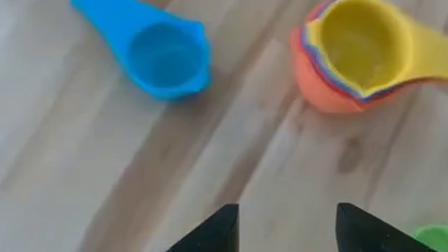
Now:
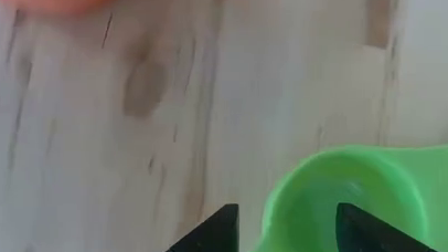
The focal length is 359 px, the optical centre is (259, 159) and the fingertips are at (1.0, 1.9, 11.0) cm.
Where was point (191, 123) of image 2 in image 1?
[365, 187]
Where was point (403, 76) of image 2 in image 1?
out of view
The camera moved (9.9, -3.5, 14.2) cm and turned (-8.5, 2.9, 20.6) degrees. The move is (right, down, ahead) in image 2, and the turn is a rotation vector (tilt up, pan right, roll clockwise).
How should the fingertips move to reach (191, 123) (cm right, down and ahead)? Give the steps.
Match in image 1: (365, 187)
Lens distortion: small
With the camera's turn undone = (365, 187) rotated by (8.5, -2.9, -20.6) degrees = (340, 99)
Disparity in x = 340 - 191 = 149 px
Pixels from centre = 340 - 259 = 81 px
Depth = (focal length * move right - pixels from centre * move ahead) / disparity = (359 * 9.9 - 81 * 14.2) / 149 = (3554.1 - 1150.2) / 149 = 2403.9 / 149 = 16.1 cm
Right of the camera = (x - centre x) * depth / focal length = (191 - 259) * 16.1 / 359 = -3.0 cm
Down from the camera = (y - centre y) * depth / focal length = (123 - 159) * 16.1 / 359 = -1.6 cm
From the fingertips = (right, down, depth) - fingertips = (-3.0, -1.6, 16.1) - (1.0, 1.9, 11.0) = (-4.0, -3.5, 5.1) cm
Between the fingers? no
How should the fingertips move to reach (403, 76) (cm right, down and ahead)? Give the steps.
Match in image 1: out of view, so can't triangulate
Depth ≈ 17.8 cm
Right of the camera = (x - centre x) * depth / focal length = (403 - 259) * 17.8 / 359 = 7.1 cm
Down from the camera = (y - centre y) * depth / focal length = (76 - 159) * 17.8 / 359 = -4.1 cm
From the fingertips = (right, down, depth) - fingertips = (7.1, -4.1, 17.8) - (1.0, 1.9, 11.0) = (6.1, -6.0, 6.8) cm
Between the fingers? no
